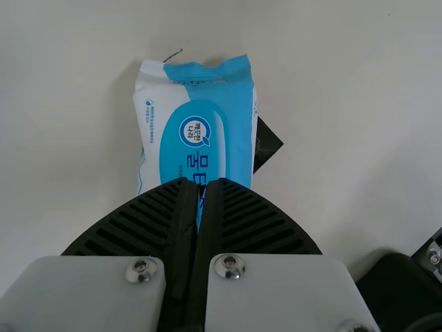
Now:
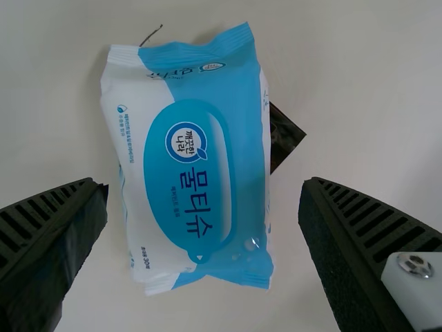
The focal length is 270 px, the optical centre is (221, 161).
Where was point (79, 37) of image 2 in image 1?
[115, 49]
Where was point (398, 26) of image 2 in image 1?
[352, 73]
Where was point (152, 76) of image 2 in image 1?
[174, 83]
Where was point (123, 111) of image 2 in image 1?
[150, 104]
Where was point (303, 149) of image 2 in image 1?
[280, 155]
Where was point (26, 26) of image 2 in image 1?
[75, 37]
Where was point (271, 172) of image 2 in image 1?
[254, 172]
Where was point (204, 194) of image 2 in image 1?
[204, 174]
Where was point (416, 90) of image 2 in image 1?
[364, 120]
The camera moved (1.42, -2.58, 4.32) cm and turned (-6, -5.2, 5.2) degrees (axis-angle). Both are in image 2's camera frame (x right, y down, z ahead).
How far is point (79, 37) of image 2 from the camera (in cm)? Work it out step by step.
Same point in image 1: (115, 49)
Lens distortion: small
With the camera's turn undone = (115, 49) rotated by (6, 5.2, -5.2) degrees = (127, 28)
Parallax in x = 127 − 79 = 48 px
Pixels from centre = 127 − 221 = -94 px
Depth = (focal length × move right − pixels from centre × move ahead) ÷ parallax = (270 × 1.42 − (-94) × 4.32) ÷ 48 = (383.4 − (-406.08)) ÷ 48 = 789.48 ÷ 48 = 16.4 cm
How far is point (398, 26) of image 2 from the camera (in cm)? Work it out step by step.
Same point in image 1: (352, 73)
Lens distortion: small
With the camera's turn undone = (352, 73) rotated by (6, 5.2, -5.2) degrees = (380, 21)
Parallax in x = 380 − 398 = -18 px
Pixels from centre = 380 − 221 = 159 px
Depth = (focal length × move right − pixels from centre × move ahead) ÷ parallax = (270 × 1.42 − 159 × 4.32) ÷ (-18) = (383.4 − 686.88) ÷ (-18) = -303.48 ÷ (-18) = 16.9 cm
